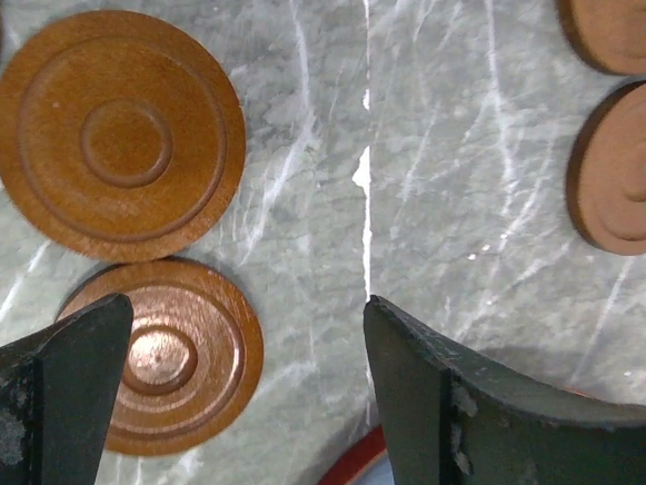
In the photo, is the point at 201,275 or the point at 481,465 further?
the point at 201,275

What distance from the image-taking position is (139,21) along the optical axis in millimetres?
194

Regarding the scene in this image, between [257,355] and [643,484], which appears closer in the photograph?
[643,484]

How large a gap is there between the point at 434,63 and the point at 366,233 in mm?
96

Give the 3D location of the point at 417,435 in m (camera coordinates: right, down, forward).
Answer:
(0.019, 0.039, 0.100)

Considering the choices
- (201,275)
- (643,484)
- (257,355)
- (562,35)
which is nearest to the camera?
(643,484)

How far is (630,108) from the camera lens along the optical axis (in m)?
0.307

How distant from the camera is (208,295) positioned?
23.7 centimetres

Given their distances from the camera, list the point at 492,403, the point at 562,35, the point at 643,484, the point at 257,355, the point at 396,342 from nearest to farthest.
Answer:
the point at 643,484 < the point at 492,403 < the point at 396,342 < the point at 257,355 < the point at 562,35

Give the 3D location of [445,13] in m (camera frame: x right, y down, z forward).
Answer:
(0.062, -0.119, 0.258)

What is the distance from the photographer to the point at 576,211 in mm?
316

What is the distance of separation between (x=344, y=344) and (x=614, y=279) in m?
0.201

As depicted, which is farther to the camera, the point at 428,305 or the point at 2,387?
the point at 428,305

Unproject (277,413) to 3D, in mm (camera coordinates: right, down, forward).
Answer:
(-27, 100, 280)

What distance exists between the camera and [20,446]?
77 mm

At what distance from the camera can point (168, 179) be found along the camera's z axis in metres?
0.216

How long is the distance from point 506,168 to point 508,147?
0.012m

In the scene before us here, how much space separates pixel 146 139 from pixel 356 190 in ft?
0.370

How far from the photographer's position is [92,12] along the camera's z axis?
18.7cm

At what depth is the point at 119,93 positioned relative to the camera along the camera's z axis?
0.200 meters

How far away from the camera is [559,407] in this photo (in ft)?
0.231

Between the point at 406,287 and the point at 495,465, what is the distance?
0.737 ft

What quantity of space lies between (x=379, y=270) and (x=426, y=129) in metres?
0.082
